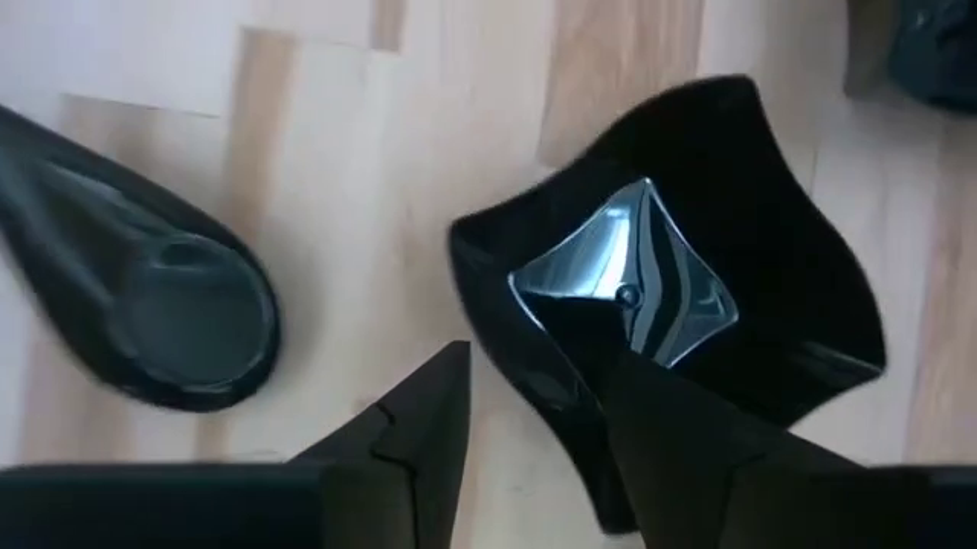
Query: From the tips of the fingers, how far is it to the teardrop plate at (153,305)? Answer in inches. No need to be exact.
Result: 4 inches
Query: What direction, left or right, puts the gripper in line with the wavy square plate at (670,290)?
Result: right
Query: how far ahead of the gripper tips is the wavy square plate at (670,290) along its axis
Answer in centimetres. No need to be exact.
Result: 2 centimetres
